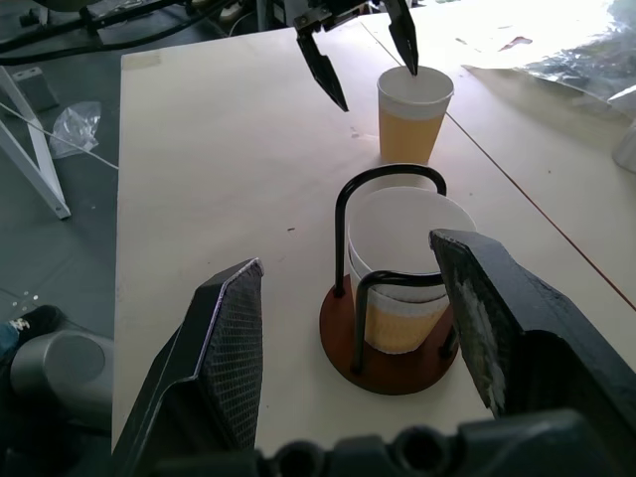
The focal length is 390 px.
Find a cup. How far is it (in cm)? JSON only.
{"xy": [413, 101], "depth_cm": 38.6}
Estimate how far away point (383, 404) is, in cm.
26.1
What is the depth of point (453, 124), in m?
0.495
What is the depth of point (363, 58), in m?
0.608
